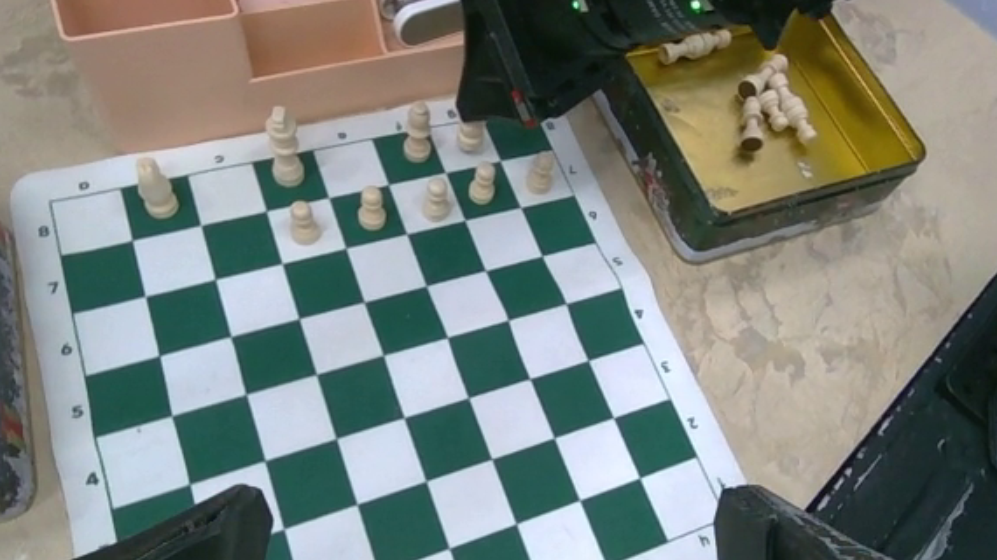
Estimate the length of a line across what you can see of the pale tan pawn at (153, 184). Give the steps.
Actual size ~ 3.5 cm
Edge pixels: (145, 158), (165, 218)
Size in pixels = sqrt((165 - 145)**2 + (218 - 158)**2) = 63 px
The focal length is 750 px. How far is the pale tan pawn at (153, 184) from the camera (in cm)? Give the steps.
Depth = focal length * actual size / size in pixels = 750 * 3.5 / 63 = 41.7 cm
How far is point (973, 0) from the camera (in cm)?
66.8
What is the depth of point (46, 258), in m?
0.40
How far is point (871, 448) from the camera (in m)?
0.45
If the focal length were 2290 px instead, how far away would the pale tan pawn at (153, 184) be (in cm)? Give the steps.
Depth = focal length * actual size / size in pixels = 2290 * 3.5 / 63 = 127.2 cm
